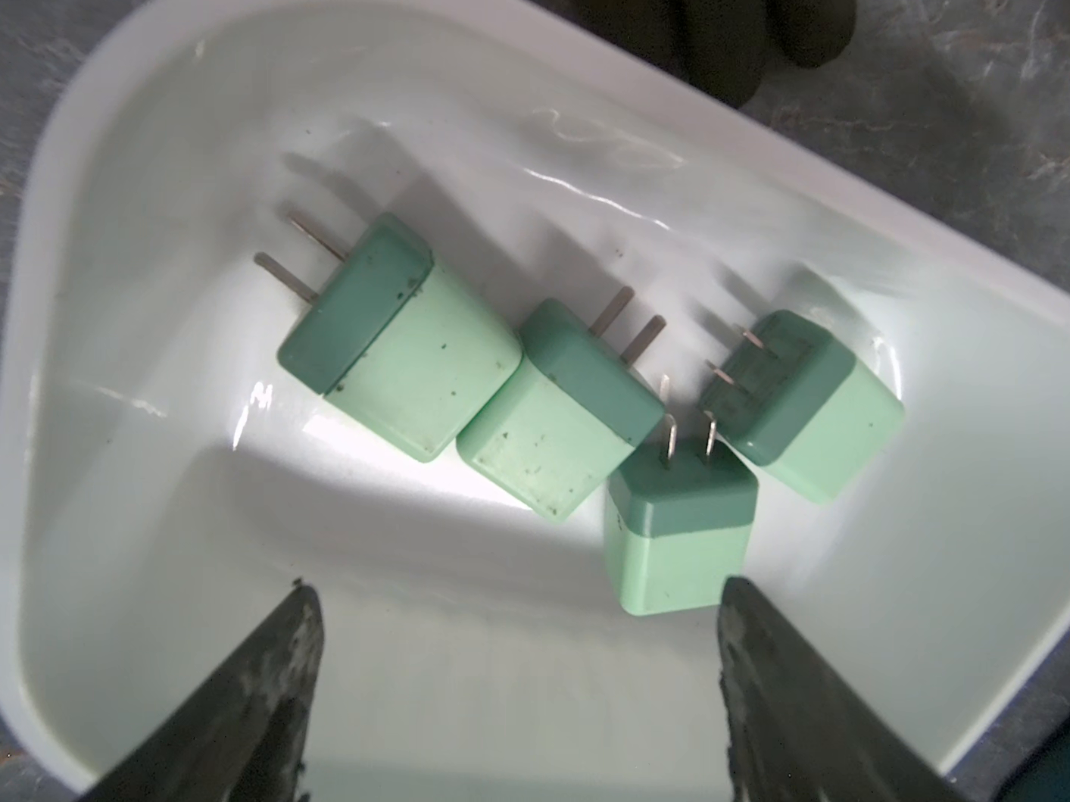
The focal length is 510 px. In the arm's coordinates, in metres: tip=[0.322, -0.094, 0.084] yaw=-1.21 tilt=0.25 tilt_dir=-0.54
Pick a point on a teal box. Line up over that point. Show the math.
Teal box: pixel (806, 413)
Where the gripper would land: (466, 443)
Offset right in the image ≈ 0.093 m
Offset up in the image ≈ 0.015 m
Image right, in the arm's axes = (cos(yaw), sin(yaw)) = (cos(-1.21), sin(-1.21)) = (0.353, -0.936)
Image up, in the arm's axes = (-sin(yaw), cos(yaw)) = (0.936, 0.353)
Move = offset right · image right + offset up · image up = 0.093 · (0.353, -0.936) + 0.015 · (0.936, 0.353) = (0.047, -0.082) m
New position = tip + move = (0.322, -0.094) + (0.047, -0.082) = (0.369, -0.176) m
Distance to move = √(0.047² + (-0.082)²) = 0.095 m
Already lined up (within 0.02 m)? 0.095 ≥ 0.02, so no
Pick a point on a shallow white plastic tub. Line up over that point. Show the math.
Shallow white plastic tub: pixel (488, 628)
Where the gripper would land: (466, 443)
Offset right in the image ≈ 0.005 m
Offset up in the image ≈ -0.064 m
Image right, in the arm's axes = (cos(yaw), sin(yaw)) = (cos(-1.21), sin(-1.21)) = (0.353, -0.936)
Image up, in the arm's axes = (-sin(yaw), cos(yaw)) = (0.936, 0.353)
Move = offset right · image right + offset up · image up = 0.005 · (0.353, -0.936) + (-0.064) · (0.936, 0.353) = (-0.058, -0.027) m
New position = tip + move = (0.322, -0.094) + (-0.058, -0.027) = (0.264, -0.121) m
Distance to move = √((-0.058)² + (-0.027)²) = 0.064 m
Already lined up (within 0.02 m)? 0.064 ≥ 0.02, so no
